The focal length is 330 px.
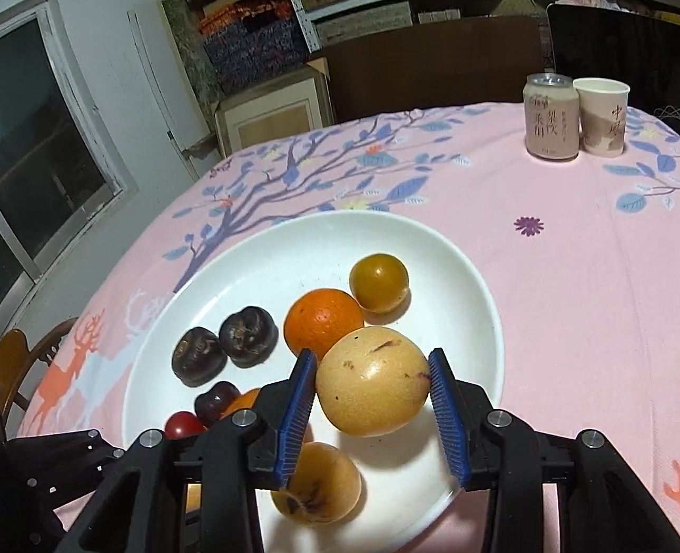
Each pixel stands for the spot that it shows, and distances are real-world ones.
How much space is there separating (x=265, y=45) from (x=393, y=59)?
642 mm

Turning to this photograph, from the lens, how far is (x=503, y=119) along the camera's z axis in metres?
0.377

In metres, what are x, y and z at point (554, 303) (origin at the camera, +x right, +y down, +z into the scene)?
(0.135, 0.017, 0.173)

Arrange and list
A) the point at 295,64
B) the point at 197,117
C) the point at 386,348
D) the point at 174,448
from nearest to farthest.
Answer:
the point at 174,448 < the point at 386,348 < the point at 295,64 < the point at 197,117

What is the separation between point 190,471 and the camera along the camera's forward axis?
0.068m

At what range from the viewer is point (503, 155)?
0.317 m

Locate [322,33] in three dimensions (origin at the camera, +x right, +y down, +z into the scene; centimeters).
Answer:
(-10.0, -99.3, 106.1)

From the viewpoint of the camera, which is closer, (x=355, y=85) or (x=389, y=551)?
(x=389, y=551)

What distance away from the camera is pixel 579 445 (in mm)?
56

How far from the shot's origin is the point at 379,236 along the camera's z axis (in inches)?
9.31

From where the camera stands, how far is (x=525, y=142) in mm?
321

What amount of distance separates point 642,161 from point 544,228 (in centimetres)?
18.9

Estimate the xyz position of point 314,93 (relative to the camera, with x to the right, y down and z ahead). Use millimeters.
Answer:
(-120, -733, 1160)

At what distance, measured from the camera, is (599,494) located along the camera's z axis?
0.040 m

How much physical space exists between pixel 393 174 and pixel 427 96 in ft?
3.026

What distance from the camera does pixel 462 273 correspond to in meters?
0.177

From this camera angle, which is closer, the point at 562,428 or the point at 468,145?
the point at 562,428

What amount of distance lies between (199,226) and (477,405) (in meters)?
0.445

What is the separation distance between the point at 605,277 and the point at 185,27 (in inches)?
73.62

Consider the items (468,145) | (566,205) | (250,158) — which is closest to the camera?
(566,205)

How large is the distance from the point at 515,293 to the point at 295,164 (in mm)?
392

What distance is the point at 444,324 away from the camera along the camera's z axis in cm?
17.9

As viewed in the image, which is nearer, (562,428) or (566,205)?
(562,428)
